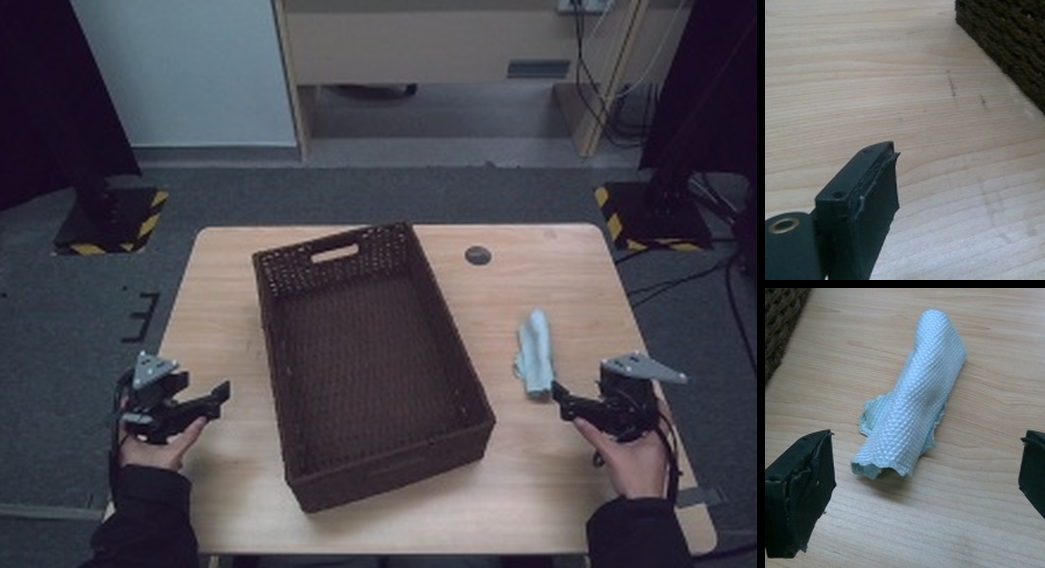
Q: How far from the camera would you say the spot at (955, 106) is? Roughly is fine.
A: It's roughly 220 millimeters from the lens.
Q: In this picture, how far from the camera is the spot at (989, 62)? Roughly is fine.
A: I'd say 246 millimeters.
Q: If you measured from the camera, would the spot at (1034, 254) or the spot at (872, 247) be closer?
A: Should be the spot at (872, 247).
Q: What is the distance between the camera and the spot at (937, 235)? Roughly is fine.
A: Somewhere near 166 millimeters.
Q: Which is farther out, the spot at (839, 117) or the spot at (776, 24)?
A: The farther one is the spot at (776, 24).
Q: what is distance between the spot at (872, 247) and the spot at (776, 24)
Roughly is fine.
A: Straight line: 264 millimeters.
